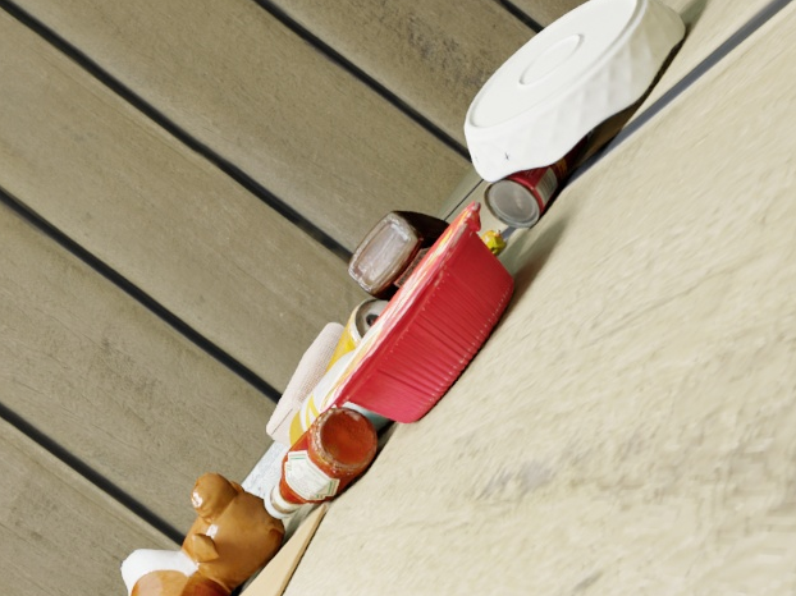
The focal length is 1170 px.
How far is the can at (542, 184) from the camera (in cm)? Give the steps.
Opposite edges: (483, 201), (589, 150)
True span: about 10.3 cm
Apparent span = sqrt((589 - 483)^2 + (201 - 150)^2) = 118 px
Depth = focal length * true span / apparent span = 1170 * 10.3 / 118 = 102.1 cm
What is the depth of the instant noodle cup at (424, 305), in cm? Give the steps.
Opposite edges: (479, 208), (334, 404)
True span: about 18.1 cm
Apparent span = sqrt((479 - 334)^2 + (404 - 208)^2) = 244 px
Depth = focal length * true span / apparent span = 1170 * 18.1 / 244 = 86.8 cm
